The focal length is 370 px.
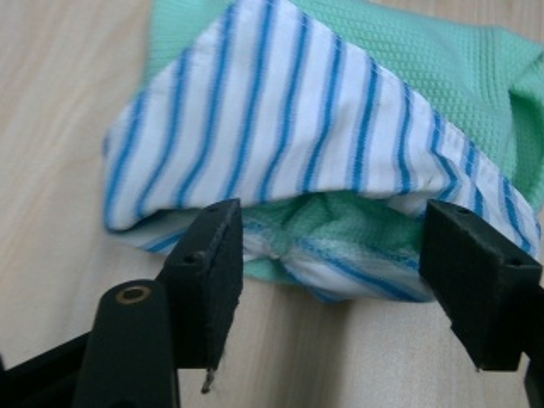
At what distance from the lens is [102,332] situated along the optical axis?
0.197 ft

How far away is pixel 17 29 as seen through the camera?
0.585ft

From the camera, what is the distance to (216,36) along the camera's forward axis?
5.06 inches

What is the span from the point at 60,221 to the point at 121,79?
0.07 metres

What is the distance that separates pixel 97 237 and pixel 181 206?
0.182ft

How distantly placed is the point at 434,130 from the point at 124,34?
0.488 ft

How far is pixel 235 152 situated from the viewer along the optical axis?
11.3cm

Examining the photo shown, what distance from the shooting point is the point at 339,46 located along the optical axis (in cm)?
12.1

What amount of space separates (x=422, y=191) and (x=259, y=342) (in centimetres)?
8.2

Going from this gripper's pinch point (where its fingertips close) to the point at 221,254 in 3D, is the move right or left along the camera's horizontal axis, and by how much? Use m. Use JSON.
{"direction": "left", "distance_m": 0.029}

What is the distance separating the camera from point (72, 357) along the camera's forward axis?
0.213 feet

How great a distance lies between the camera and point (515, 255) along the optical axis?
6.7 centimetres

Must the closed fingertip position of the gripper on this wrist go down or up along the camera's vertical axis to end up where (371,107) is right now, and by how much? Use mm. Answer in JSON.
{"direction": "up", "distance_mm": 40}

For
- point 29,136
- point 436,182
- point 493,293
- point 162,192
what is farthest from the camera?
point 29,136

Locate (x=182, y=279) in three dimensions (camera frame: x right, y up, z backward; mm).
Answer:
(-17, -14, -71)

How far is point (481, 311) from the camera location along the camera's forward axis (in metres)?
0.07

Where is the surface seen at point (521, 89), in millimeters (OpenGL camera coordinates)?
(104, 48, -145)

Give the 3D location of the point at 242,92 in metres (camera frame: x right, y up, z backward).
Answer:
(-0.010, 0.039, -0.129)

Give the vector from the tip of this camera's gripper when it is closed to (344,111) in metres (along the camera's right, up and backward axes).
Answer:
(0.006, 0.039, -0.010)

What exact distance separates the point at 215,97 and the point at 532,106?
12.9 cm

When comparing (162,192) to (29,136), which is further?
(29,136)

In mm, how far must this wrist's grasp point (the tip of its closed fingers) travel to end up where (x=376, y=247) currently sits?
17

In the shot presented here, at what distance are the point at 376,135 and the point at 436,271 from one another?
4.9cm

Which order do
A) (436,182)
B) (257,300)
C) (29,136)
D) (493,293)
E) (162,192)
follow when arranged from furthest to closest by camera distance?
(29,136)
(257,300)
(162,192)
(436,182)
(493,293)

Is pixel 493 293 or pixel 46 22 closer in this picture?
pixel 493 293

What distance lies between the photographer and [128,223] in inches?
5.04

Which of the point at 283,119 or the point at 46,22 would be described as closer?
the point at 283,119
